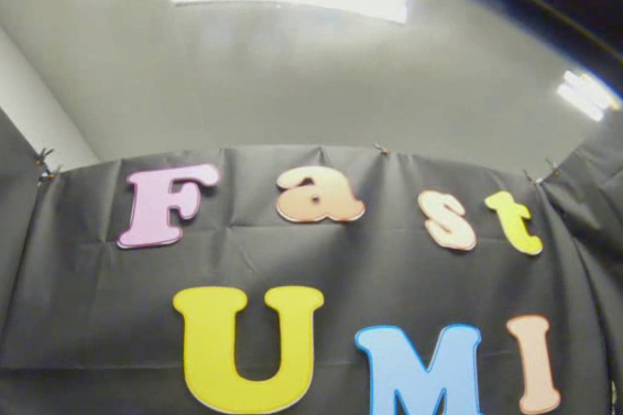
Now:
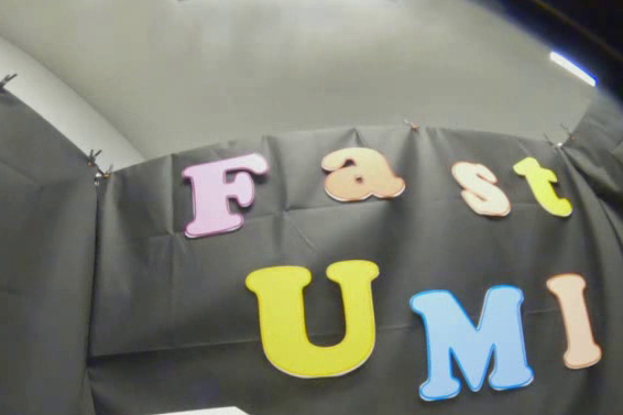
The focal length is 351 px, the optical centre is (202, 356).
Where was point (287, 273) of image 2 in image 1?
[221, 295]
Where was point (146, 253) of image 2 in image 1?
[74, 261]
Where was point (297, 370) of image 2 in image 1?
[222, 404]
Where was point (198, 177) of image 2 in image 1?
[143, 184]
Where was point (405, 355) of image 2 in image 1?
[345, 394]
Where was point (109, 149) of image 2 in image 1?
[63, 148]
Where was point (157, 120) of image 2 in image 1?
[122, 124]
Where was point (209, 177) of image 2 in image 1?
[155, 185]
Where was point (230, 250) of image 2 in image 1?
[163, 265]
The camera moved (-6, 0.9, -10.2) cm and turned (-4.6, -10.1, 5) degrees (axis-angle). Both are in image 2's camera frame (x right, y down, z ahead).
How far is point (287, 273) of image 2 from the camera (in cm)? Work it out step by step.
Same point in image 1: (221, 295)
Lens distortion: too large to triangulate
Depth ≈ 92.6 cm
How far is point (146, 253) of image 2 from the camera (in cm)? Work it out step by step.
Same point in image 1: (74, 261)
Lens distortion: too large to triangulate
Depth ≈ 112.4 cm
